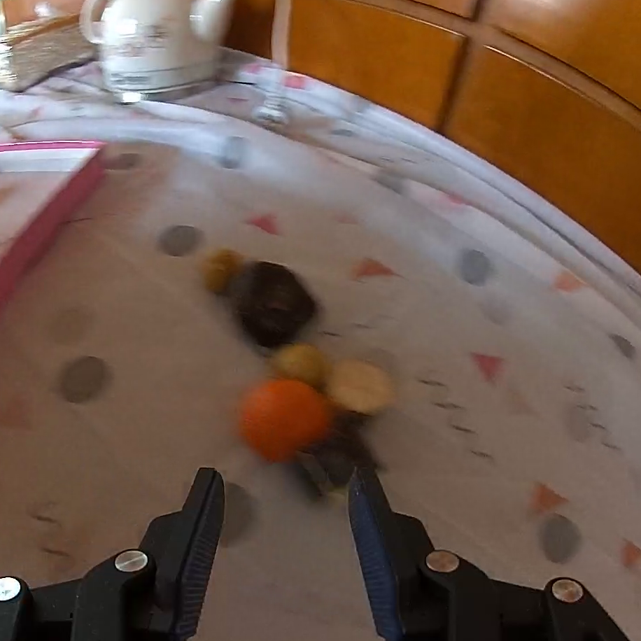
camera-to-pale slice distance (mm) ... 214
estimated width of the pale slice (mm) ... 36
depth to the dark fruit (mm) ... 235
